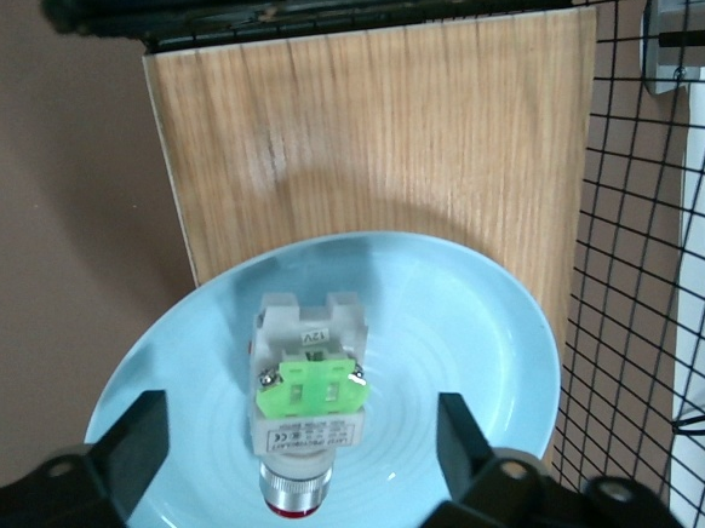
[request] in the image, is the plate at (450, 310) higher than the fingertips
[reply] yes
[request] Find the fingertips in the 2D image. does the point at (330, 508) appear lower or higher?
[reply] lower
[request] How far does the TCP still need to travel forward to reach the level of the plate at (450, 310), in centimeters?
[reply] 2.1 cm
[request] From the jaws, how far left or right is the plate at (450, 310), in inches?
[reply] right: 2.2 in
